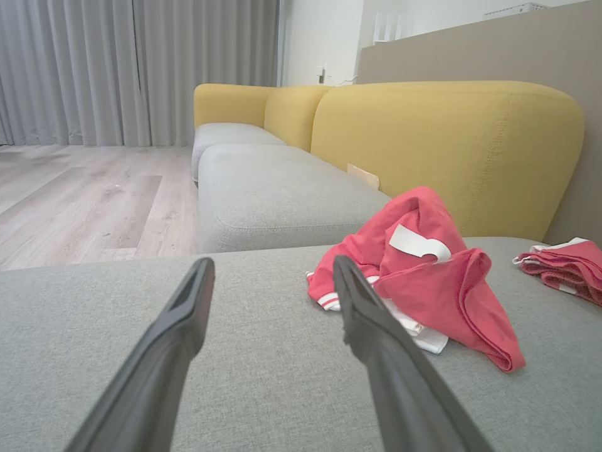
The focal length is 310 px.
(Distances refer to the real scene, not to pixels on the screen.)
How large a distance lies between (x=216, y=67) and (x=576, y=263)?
3.63 m

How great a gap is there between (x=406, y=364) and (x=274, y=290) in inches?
12.41

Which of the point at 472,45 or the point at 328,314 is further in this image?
the point at 472,45

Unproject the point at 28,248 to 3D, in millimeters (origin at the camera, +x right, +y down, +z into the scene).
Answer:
(-1075, 88, 1090)

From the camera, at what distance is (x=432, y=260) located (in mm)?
309

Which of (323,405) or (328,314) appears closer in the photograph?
(323,405)

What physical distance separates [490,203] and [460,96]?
0.28 m

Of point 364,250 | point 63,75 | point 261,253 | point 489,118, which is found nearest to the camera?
point 364,250

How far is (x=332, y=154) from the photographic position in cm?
145.2

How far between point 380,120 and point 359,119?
14.7 cm

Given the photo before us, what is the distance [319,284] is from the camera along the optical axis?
1.169ft

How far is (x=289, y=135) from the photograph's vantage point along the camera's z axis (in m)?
1.97

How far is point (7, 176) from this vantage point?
1.91 m

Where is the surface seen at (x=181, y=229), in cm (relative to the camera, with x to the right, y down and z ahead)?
(-55.8, 1.6, 139.1)

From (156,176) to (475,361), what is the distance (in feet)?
7.63

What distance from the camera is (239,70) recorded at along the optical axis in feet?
11.17

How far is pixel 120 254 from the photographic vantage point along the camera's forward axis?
1.12 meters

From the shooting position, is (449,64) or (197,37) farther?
(197,37)

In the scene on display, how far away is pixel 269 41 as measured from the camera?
339.4 centimetres

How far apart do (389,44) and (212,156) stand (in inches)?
41.13

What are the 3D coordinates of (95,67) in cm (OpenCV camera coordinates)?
(-207.5, -161.0, 292.3)

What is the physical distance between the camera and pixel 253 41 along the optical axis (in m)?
3.35

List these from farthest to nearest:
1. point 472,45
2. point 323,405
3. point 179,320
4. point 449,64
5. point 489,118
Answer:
point 449,64, point 472,45, point 489,118, point 323,405, point 179,320
